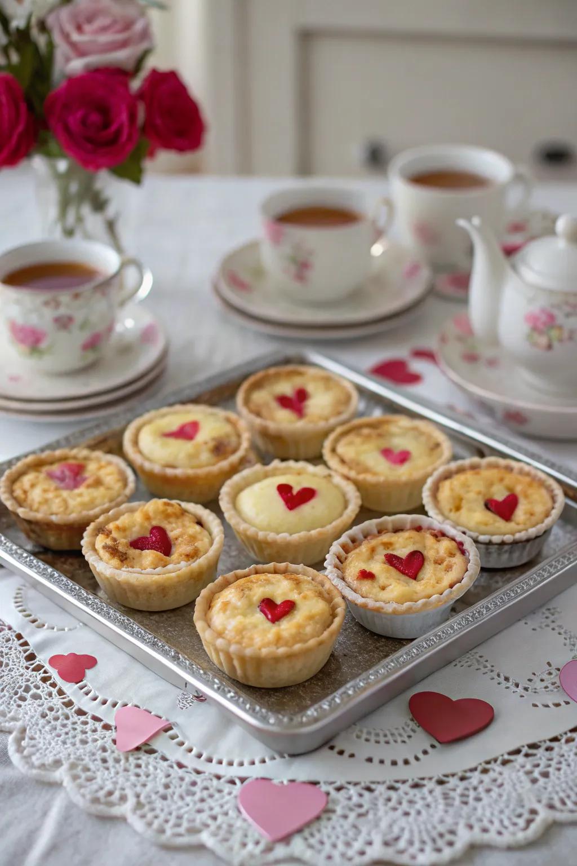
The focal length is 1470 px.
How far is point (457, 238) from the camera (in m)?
1.013
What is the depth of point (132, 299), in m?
0.955
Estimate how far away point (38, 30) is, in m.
0.913
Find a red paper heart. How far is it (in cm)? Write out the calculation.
Location: (450, 715)
Opposite edges: (409, 709), (491, 720)
Size in the image = √((491 − 409)² + (720 − 709)²) = 83 px
Real size ≈ 3.7 cm
Depth = focal length × real size / size in the image = 1470 × 3.7 / 83 = 65.5 cm
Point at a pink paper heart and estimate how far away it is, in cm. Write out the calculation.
Location: (280, 806)
Opposite edges: (239, 806), (325, 805)
Size in the image = √((325 − 239)² + (806 − 805)²) = 86 px
Real size ≈ 3.6 cm
Depth = focal length × real size / size in the image = 1470 × 3.6 / 86 = 61.5 cm
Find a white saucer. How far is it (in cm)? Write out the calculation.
Location: (353, 310)
Opposite edges: (218, 291), (427, 289)
Size in the image = √((427 − 218)² + (291 − 289)²) = 209 px
Real size ≈ 14.3 cm
Depth = focal length × real size / size in the image = 1470 × 14.3 / 209 = 100.6 cm
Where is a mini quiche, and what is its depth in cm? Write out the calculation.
Location: (269, 623)
Opposite edges: (196, 627), (344, 617)
Size in the image = √((344 − 196)² + (627 − 617)²) = 148 px
Real size ≈ 6.9 cm
Depth = focal length × real size / size in the image = 1470 × 6.9 / 148 = 68.5 cm
